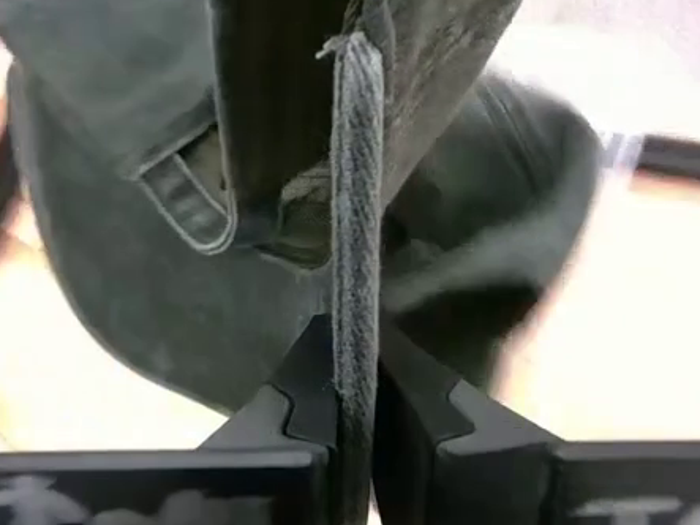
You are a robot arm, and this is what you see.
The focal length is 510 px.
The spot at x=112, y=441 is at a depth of 39 cm.
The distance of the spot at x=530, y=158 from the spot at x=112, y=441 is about 37 cm.
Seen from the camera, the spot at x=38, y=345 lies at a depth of 45 cm.
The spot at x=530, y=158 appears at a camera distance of 20 cm.
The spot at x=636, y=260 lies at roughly 32 cm from the camera.
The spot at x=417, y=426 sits 7 cm from the camera.
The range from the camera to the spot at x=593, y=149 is 18 cm.
